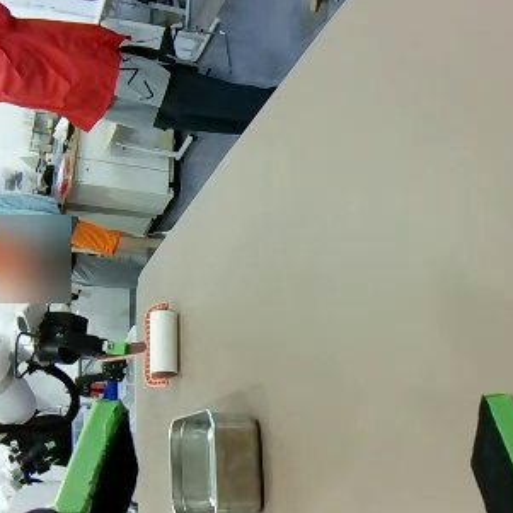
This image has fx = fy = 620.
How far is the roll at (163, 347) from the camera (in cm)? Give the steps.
Actual size: about 10.6 cm
Edges: (163, 311), (163, 377)
Size in pixels = 377 - 311 = 66 px
Depth = focal length * actual size / size in pixels = 620 * 10.6 / 66 = 99.6 cm
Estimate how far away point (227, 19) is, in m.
3.848
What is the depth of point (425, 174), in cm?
42.7
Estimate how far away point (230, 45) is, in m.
3.739
